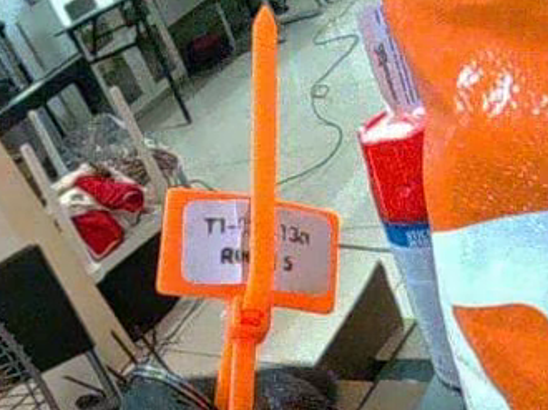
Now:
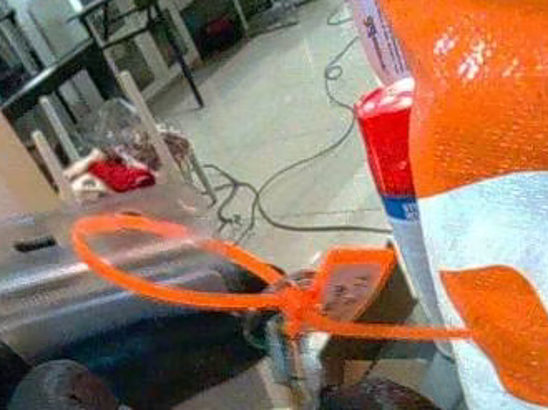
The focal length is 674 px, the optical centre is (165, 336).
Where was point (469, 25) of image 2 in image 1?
[494, 59]
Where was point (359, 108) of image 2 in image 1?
[362, 134]
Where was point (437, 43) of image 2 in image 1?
[460, 76]
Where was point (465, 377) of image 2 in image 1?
out of view
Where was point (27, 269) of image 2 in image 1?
moved
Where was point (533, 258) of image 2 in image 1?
out of view
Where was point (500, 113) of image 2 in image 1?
[527, 150]
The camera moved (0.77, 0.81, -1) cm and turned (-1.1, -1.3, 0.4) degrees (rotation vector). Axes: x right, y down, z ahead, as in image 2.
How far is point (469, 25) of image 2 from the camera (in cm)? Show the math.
Match in image 1: (494, 59)
Lens distortion: small
Corrected for the turn = (494, 59) rotated by (1.1, 1.3, -0.4) degrees = (514, 38)
Parallax in x = 514 - 469 = 45 px
Pixels from centre = 514 - 165 = 349 px
Depth = (focal length * move right - pixels from centre * move ahead) / parallax = (674 * 0.77 - 349 * (-1)) / 45 = (518.98 - (-349)) / 45 = 867.98 / 45 = 19.3 cm
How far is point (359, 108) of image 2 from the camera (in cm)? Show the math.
Match in image 1: (362, 134)
Lens distortion: small
Corrected for the turn = (362, 134) rotated by (1.1, 1.3, -0.4) degrees = (378, 117)
Parallax in x = 378 - 359 = 19 px
Pixels from centre = 378 - 165 = 213 px
Depth = (focal length * move right - pixels from centre * move ahead) / parallax = (674 * 0.77 - 213 * (-1)) / 19 = (518.98 - (-213)) / 19 = 731.98 / 19 = 38.5 cm
